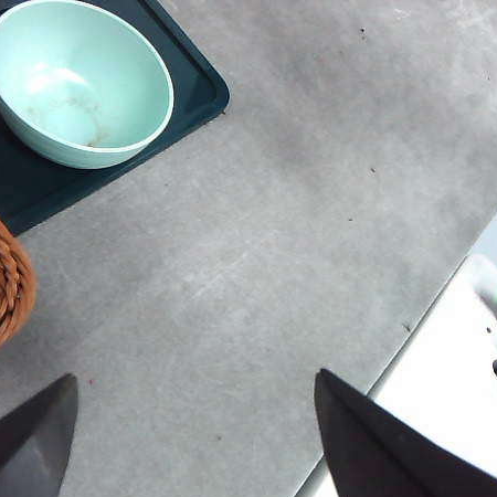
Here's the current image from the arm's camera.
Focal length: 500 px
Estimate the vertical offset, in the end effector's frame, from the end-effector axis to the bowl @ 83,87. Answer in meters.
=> You'd move 0.064 m up.
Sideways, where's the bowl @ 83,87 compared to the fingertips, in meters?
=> I'd say 0.090 m to the left.
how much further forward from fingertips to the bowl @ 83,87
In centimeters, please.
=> 30.9 cm from the fingertips.
